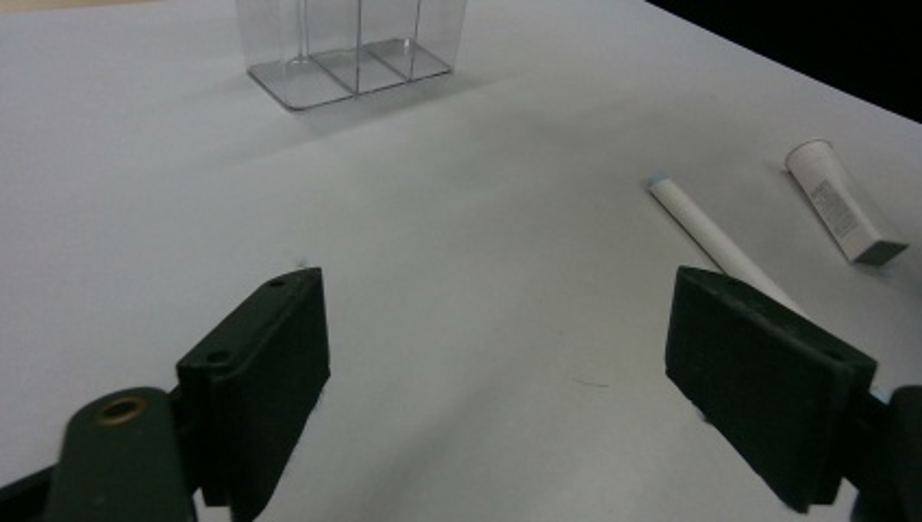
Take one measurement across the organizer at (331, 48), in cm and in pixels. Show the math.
Physical size ~ 13.3 cm
Edges: (244, 55), (455, 55)
Apparent size = 455 - 244 = 211 px
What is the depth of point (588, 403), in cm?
17.0
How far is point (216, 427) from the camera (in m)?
0.06
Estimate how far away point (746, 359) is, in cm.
7.8
